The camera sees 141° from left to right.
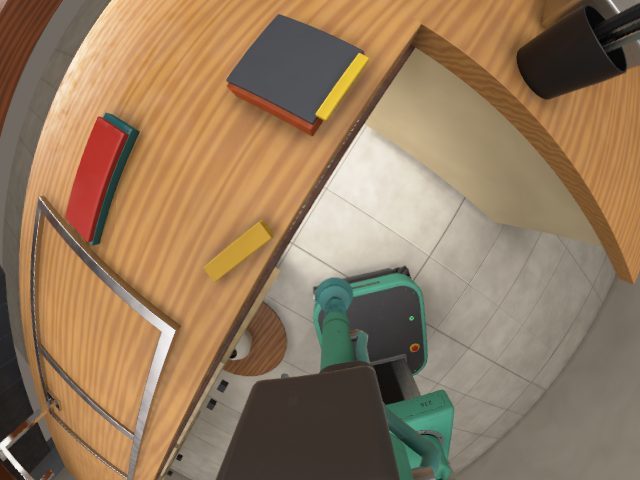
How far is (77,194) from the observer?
1.026ft

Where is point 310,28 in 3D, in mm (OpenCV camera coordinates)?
(-12, -268, 254)

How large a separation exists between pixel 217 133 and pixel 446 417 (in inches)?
27.63

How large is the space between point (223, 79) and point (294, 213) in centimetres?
22.9

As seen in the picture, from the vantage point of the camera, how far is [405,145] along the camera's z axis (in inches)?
42.65

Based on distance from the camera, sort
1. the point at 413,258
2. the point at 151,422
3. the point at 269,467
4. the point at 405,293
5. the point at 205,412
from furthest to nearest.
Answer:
the point at 205,412 > the point at 413,258 > the point at 405,293 > the point at 151,422 > the point at 269,467

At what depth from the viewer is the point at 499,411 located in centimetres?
149.0

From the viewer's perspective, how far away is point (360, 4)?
286 mm

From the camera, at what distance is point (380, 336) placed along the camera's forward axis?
42.99 inches

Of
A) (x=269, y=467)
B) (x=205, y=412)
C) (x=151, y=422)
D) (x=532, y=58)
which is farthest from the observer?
(x=205, y=412)

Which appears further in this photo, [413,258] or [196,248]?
[413,258]

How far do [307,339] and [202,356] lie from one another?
106.8 cm

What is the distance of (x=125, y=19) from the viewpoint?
286 millimetres

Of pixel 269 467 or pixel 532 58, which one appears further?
pixel 532 58

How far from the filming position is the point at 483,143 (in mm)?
625

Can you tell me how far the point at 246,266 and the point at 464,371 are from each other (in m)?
1.727

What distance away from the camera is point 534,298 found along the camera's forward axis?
1.317 metres

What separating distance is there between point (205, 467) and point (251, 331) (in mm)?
1922

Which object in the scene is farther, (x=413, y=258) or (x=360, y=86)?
(x=413, y=258)

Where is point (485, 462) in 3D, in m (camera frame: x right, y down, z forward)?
(1.598, 2.148, 1.490)

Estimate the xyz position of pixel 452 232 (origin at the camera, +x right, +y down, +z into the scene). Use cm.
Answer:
(70.5, -4.0, 126.6)

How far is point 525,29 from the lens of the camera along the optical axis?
270mm

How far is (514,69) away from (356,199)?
98.1cm
